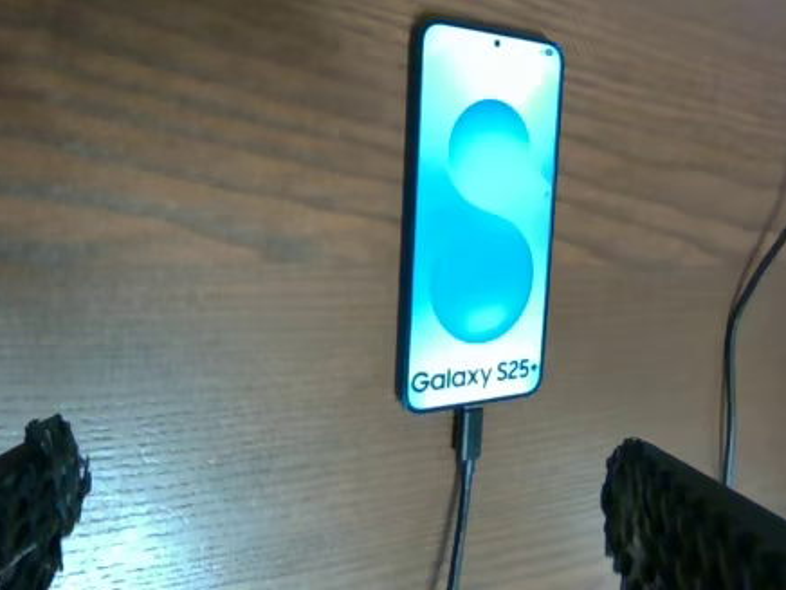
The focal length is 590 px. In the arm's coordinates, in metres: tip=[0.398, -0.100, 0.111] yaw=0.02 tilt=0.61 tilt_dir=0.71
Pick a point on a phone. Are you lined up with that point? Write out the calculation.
Phone: at (485, 87)
Spot straight below the gripper: (171, 336)
Offset right in the picture ≈ 0.124 m
Offset up in the picture ≈ 0.096 m
Picture right, in the arm's axes = (cos(yaw), sin(yaw)) = (cos(0.02), sin(0.02)) = (1.000, 0.020)
Picture up, in the arm's axes = (-sin(yaw), cos(yaw)) = (-0.020, 1.000)
Move = offset right × picture right + offset up × picture up = 0.124 × (1.000, 0.020) + 0.096 × (-0.020, 1.000) = (0.122, 0.098) m
New position = tip + move = (0.398, -0.100) + (0.122, 0.098) = (0.520, -0.002) m
Distance to move = √(0.122² + 0.098²) = 0.156 m
Lined up (within 0.02 m)? 0.156 ≥ 0.02, so no
